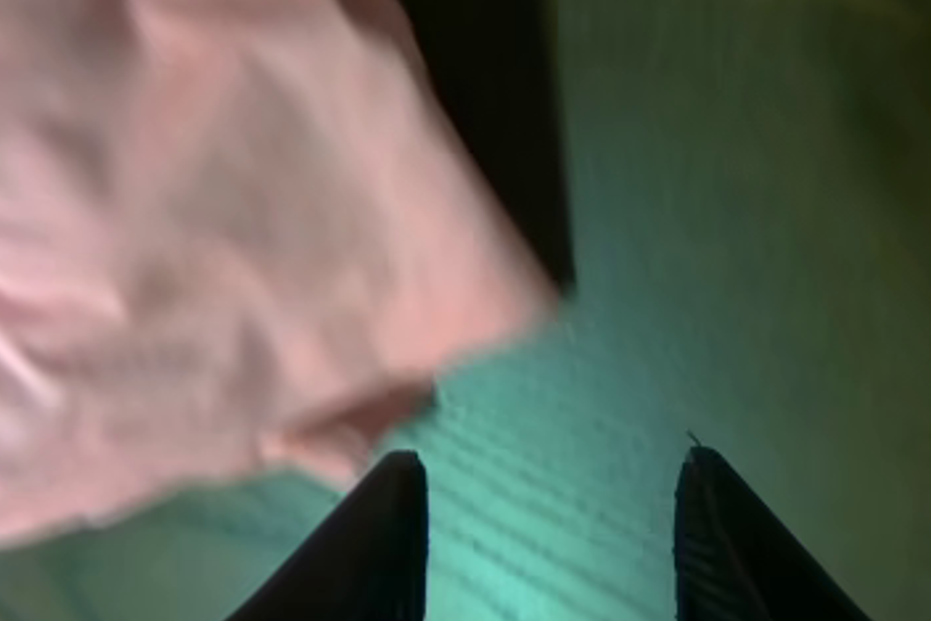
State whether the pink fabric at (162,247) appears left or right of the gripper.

left

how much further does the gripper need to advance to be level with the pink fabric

~0.091 meters

